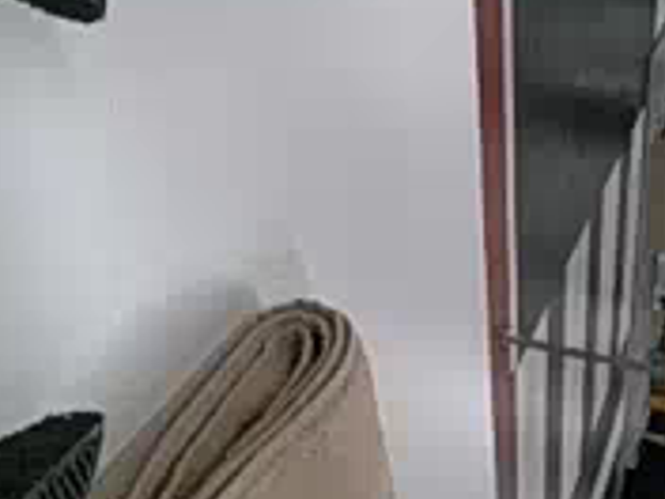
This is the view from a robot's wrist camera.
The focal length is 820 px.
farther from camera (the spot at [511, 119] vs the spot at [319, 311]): The spot at [511, 119]
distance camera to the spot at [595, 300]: 540 cm
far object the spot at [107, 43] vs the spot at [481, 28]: The spot at [481, 28]
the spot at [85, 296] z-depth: 25 cm
